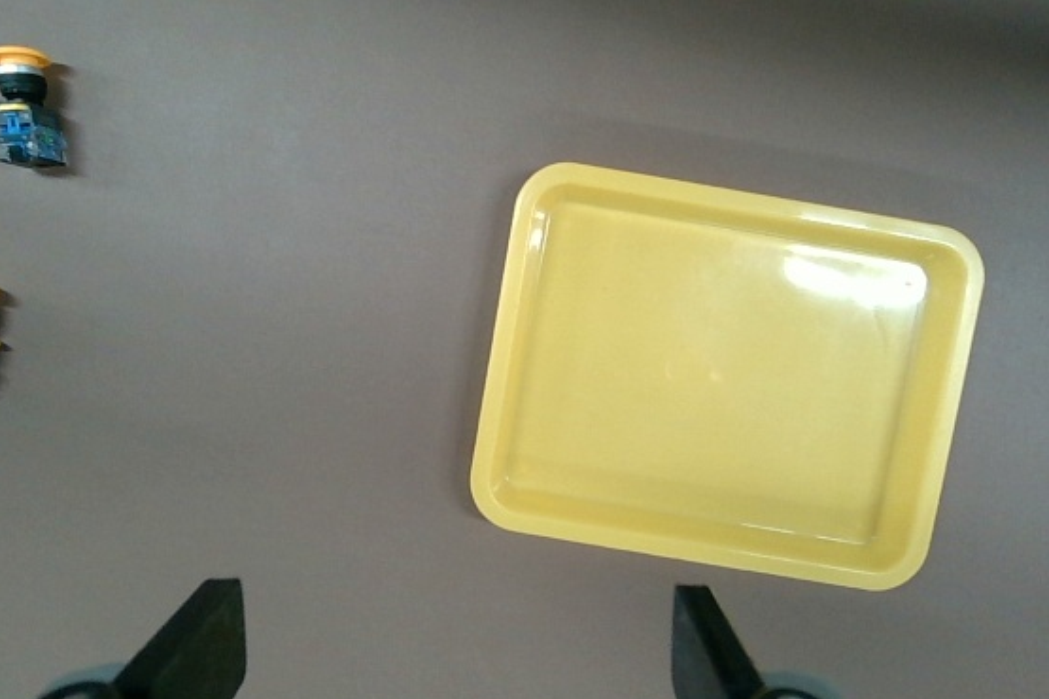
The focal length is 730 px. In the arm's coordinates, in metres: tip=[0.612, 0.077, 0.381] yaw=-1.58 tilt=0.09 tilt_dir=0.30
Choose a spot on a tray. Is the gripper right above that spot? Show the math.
Tray: pixel (730, 378)
Going straight down, the gripper lands at: (508, 401)
Offset right in the picture ~ 0.164 m
Offset up in the picture ~ 0.013 m
Picture right, in the arm's axes = (cos(yaw), sin(yaw)) = (cos(-1.58), sin(-1.58)) = (-0.009, -1.000)
Picture up, in the arm's axes = (-sin(yaw), cos(yaw)) = (1.000, -0.009)
Move = offset right * picture right + offset up * picture up = 0.164 * (-0.009, -1.000) + 0.013 * (1.000, -0.009) = (0.012, -0.164) m
New position = tip + move = (0.612, 0.077) + (0.012, -0.164) = (0.624, -0.087) m
Length of the move = sqrt(0.012**2 + (-0.164)**2) = 0.164 m
Lined up (within 0.02 m)? 0.164 >= 0.02, so no
